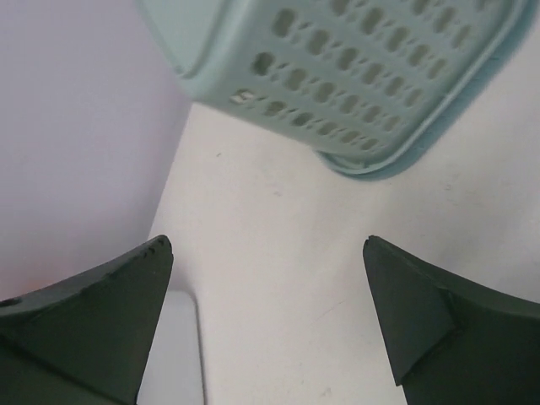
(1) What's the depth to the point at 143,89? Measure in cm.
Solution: 52.8
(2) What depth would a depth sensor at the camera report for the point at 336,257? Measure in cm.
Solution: 30.5
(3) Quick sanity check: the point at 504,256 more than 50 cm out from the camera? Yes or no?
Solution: no
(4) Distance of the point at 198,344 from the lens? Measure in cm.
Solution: 48.8
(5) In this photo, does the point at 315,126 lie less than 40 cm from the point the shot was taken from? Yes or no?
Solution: yes
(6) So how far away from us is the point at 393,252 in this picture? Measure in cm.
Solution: 11.8
